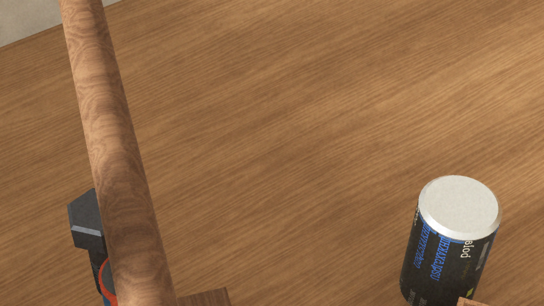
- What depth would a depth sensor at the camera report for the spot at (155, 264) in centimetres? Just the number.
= 33.1
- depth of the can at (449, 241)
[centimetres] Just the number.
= 65.0
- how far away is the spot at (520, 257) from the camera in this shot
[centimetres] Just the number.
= 78.0
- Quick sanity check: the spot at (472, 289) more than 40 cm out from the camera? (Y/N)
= Y.
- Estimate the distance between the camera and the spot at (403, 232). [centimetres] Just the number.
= 79.7
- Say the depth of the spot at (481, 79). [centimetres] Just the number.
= 94.2
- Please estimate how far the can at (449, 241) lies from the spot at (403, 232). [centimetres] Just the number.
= 14.7
